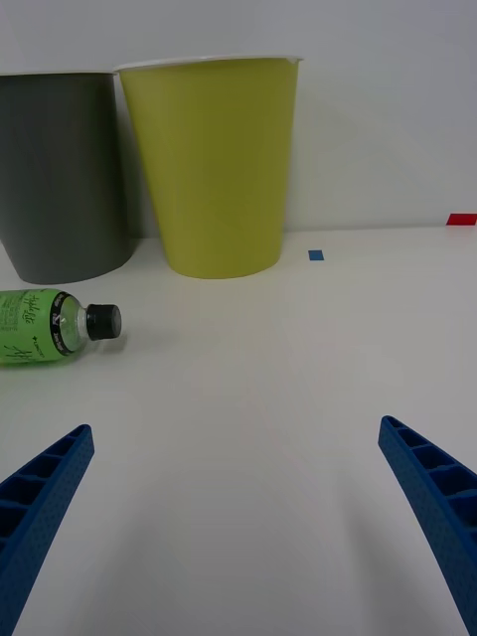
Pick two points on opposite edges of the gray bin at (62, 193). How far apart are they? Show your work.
Physical span ≈ 22.8 cm
Edge pixels: (55, 73), (67, 282)
Apparent span = √((67 − 55)² + (282 − 73)²) = 209 px
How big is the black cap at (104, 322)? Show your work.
Physical span ≈ 3.2 cm
Edge pixels: (86, 322), (121, 322)
Apparent span = 121 − 86 = 35 px
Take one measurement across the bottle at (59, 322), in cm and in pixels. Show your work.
Physical span ≈ 5.9 cm
Edge pixels: (58, 290), (61, 359)
Apparent span = √((61 − 58)² + (359 − 290)²) = 69 px
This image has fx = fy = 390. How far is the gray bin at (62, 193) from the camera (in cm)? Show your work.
Depth = focal length × physical span ÷ apparent span = 390 × 22.8 ÷ 209 = 42.5 cm
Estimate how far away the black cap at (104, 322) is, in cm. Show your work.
Depth = focal length × physical span ÷ apparent span = 390 × 3.2 ÷ 35 = 35.7 cm
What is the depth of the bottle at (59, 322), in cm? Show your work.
Depth = focal length × physical span ÷ apparent span = 390 × 5.9 ÷ 69 = 33.3 cm
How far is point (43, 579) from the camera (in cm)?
19.1
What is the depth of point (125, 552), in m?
0.20
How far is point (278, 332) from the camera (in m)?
0.37
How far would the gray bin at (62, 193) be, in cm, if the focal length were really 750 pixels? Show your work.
Depth = focal length × physical span ÷ apparent span = 750 × 22.8 ÷ 209 = 81.8 cm
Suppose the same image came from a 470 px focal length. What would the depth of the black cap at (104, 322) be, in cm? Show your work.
Depth = focal length × physical span ÷ apparent span = 470 × 3.2 ÷ 35 = 43.0 cm
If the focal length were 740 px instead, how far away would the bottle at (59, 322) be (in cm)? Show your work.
Depth = focal length × physical span ÷ apparent span = 740 × 5.9 ÷ 69 = 63.3 cm
